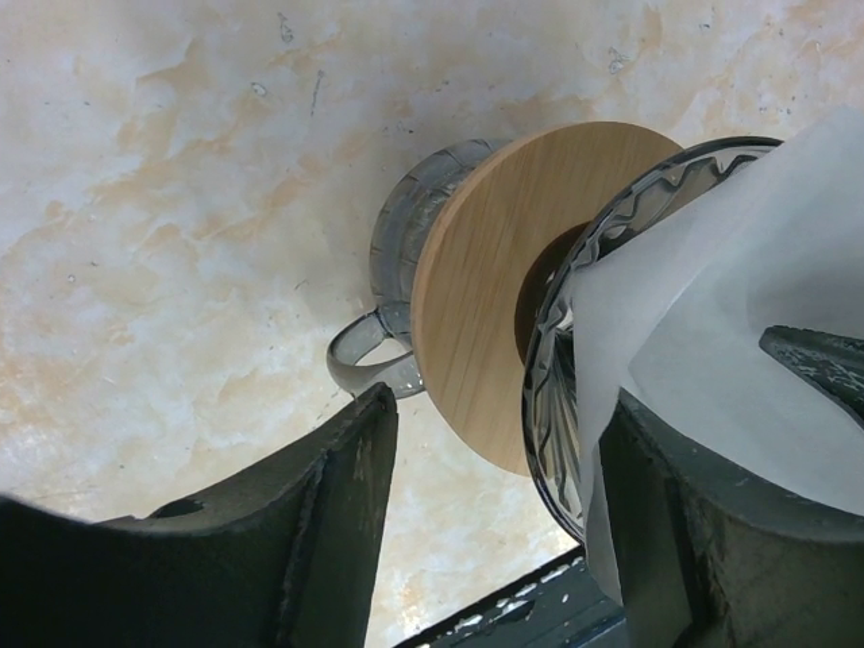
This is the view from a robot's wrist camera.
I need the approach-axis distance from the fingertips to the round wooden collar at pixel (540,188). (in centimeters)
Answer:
5.9 cm.
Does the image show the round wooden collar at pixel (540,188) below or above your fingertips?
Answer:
Above.
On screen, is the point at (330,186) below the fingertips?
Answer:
No.
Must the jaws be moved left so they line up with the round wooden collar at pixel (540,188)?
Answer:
No.
